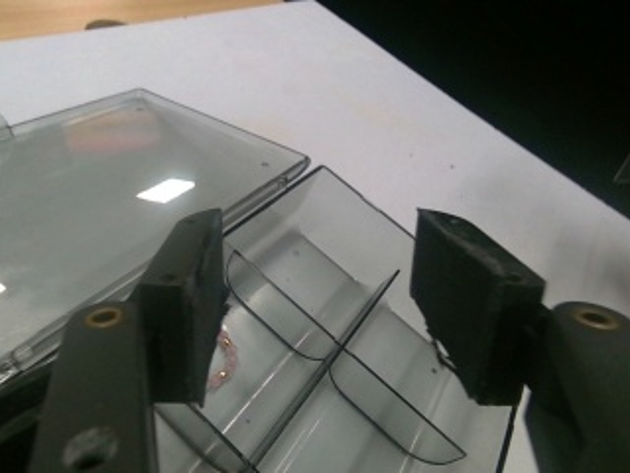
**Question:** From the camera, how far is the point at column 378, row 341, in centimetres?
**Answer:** 21.4 cm.

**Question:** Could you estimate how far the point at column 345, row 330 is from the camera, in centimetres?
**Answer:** 21.0 cm.

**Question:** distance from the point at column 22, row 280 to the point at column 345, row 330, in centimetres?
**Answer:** 14.2 cm.

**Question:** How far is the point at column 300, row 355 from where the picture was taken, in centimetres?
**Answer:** 19.0 cm.

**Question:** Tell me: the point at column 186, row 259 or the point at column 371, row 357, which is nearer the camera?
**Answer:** The point at column 186, row 259.

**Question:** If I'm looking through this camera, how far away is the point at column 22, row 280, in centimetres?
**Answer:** 15.8 cm.

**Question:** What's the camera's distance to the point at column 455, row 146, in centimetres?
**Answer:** 39.2 cm.

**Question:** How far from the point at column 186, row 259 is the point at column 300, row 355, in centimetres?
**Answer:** 12.3 cm.

